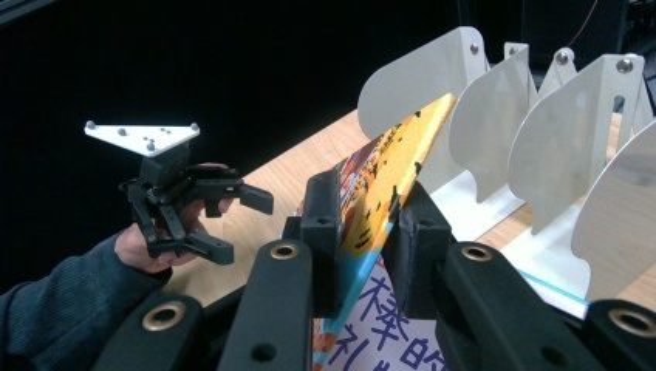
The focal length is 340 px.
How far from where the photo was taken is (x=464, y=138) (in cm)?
29.1

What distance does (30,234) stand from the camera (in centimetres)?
99.7

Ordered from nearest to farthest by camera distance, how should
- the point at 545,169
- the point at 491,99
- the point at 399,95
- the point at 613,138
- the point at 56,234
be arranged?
the point at 545,169 < the point at 491,99 < the point at 399,95 < the point at 613,138 < the point at 56,234

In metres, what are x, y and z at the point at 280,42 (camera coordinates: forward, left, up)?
(1.120, 0.156, 0.477)

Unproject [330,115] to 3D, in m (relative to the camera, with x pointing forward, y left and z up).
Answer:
(1.327, -0.011, 0.276)

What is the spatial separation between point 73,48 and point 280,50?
0.577 meters

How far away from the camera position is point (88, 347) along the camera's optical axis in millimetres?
380

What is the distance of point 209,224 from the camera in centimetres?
54.1

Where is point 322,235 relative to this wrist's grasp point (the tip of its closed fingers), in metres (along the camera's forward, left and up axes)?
(-0.036, 0.010, -0.005)

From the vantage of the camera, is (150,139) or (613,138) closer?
(150,139)

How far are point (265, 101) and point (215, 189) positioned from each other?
2.857ft

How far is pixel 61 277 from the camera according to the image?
1.244 feet

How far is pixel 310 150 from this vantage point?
60.9 centimetres

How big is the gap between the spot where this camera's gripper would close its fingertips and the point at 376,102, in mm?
235

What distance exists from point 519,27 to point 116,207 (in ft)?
5.319

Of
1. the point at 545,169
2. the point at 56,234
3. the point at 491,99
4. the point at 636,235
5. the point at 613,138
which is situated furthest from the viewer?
the point at 56,234

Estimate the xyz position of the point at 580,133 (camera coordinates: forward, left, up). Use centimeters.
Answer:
(26.4, -20.1, 4.1)

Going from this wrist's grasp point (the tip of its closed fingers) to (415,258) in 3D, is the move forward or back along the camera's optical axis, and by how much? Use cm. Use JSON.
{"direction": "back", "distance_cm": 3.5}

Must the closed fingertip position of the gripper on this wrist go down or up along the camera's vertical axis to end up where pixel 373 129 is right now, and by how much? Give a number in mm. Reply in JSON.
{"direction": "up", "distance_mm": 63}

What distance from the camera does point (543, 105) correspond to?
23.0 centimetres

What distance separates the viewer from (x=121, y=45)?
3.011ft

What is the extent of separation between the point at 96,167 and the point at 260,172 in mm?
702

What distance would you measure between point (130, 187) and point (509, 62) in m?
0.358

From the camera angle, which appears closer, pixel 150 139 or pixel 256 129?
pixel 150 139

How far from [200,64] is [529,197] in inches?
39.74

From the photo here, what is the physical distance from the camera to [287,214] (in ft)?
1.604

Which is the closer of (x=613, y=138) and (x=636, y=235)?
(x=636, y=235)
